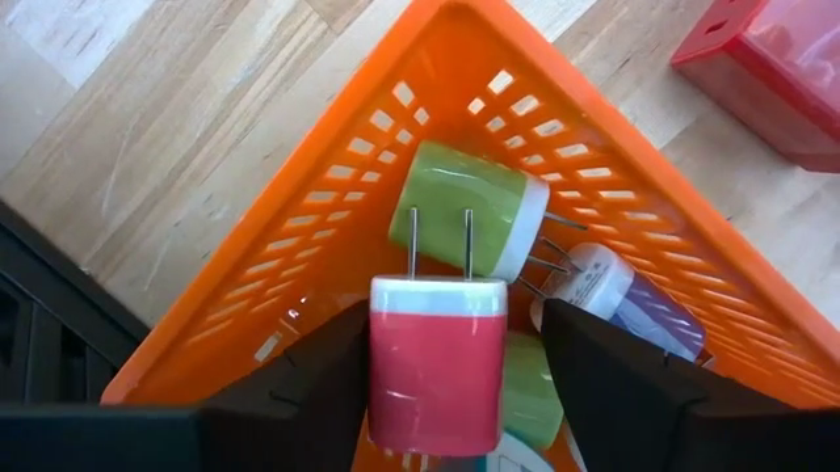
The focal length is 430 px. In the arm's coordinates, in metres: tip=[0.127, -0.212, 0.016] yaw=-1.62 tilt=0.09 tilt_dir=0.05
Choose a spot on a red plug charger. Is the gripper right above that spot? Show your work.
Red plug charger: at (436, 367)
Going straight down, the gripper lands at: (463, 314)
Error right in the picture ≈ -0.007 m
Error up in the picture ≈ 0.001 m
Picture right, in the arm's axes = (cos(yaw), sin(yaw)) = (cos(-1.62), sin(-1.62)) = (-0.049, -0.999)
Picture up, in the arm's axes = (-sin(yaw), cos(yaw)) = (0.999, -0.049)
Move = error right · picture right + error up · picture up = -0.007 · (-0.049, -0.999) + 0.001 · (0.999, -0.049) = (0.001, 0.007) m
New position = tip + move = (0.127, -0.212) + (0.001, 0.007) = (0.128, -0.205) m
Length of the move = √(0.001² + 0.007²) = 0.007 m
Lined up (within 0.02 m)? 0.007 < 0.02, so yes
